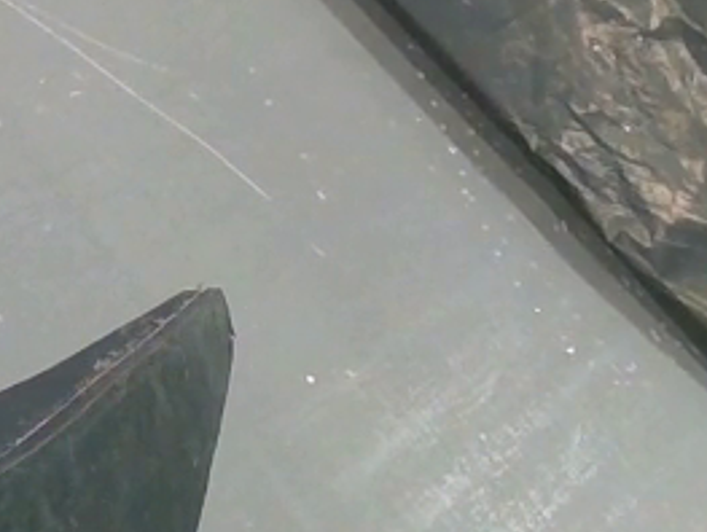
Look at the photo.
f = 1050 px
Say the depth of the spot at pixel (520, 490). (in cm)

42.3 centimeters

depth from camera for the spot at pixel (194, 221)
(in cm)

43.4 centimeters

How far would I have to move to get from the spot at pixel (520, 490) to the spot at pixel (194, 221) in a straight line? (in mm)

169 millimeters

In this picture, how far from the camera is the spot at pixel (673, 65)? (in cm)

45.7 centimeters

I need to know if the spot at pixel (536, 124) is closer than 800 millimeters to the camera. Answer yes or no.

Yes

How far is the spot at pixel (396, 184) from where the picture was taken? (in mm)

456 millimeters

